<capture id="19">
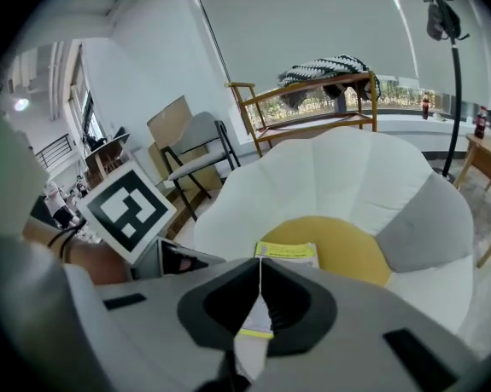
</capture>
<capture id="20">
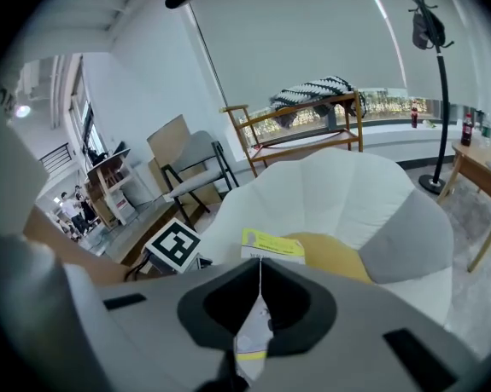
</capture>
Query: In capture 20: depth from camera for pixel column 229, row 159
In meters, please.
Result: 1.189 m.
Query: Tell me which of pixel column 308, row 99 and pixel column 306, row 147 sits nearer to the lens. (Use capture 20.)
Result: Pixel column 308, row 99.
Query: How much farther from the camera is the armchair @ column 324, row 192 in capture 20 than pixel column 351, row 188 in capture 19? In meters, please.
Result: 0.096 m.
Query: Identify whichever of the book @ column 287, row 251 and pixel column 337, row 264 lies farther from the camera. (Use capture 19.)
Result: The book @ column 287, row 251.
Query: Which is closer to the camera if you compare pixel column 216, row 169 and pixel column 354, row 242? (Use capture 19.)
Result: Pixel column 354, row 242.
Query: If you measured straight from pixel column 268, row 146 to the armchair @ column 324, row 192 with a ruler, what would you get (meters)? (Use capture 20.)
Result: 0.630 m.
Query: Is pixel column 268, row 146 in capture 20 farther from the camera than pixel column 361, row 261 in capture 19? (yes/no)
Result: Yes.
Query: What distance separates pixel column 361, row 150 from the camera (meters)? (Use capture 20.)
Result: 0.503 m.
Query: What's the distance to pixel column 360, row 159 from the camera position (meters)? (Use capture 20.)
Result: 0.408 m.
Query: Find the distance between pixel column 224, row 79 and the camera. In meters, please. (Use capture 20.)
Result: 0.971 m.
